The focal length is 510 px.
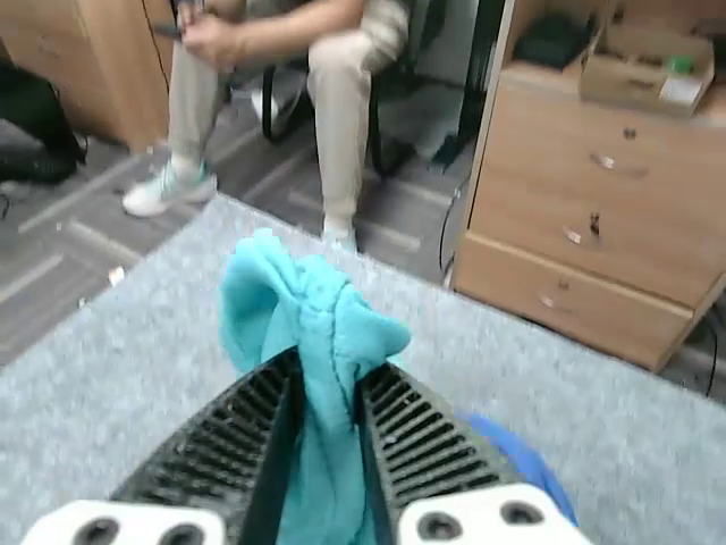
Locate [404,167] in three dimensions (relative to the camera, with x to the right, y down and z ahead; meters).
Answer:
(0.157, -0.281, 1.464)

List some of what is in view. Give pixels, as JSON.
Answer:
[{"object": "teal shirt", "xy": [312, 308]}]

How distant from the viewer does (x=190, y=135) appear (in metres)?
1.286

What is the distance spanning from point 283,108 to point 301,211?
1.681ft

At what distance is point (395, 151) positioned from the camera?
4.979 feet

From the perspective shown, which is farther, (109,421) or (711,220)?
(711,220)

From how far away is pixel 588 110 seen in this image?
74.8 centimetres

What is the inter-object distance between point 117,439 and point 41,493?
0.059 meters

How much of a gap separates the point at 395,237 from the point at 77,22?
93.1cm

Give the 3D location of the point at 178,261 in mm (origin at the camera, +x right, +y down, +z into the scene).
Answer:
(-169, -5, 512)

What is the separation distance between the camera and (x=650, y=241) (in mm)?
830

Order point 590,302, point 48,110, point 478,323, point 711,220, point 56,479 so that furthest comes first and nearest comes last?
point 48,110
point 590,302
point 711,220
point 478,323
point 56,479

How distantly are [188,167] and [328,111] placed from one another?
500 millimetres

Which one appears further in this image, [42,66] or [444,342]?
[42,66]

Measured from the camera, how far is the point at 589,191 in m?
0.832

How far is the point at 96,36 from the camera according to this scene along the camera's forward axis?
129.5 centimetres

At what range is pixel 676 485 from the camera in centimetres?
34.1

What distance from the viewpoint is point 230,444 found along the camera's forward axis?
0.297 feet
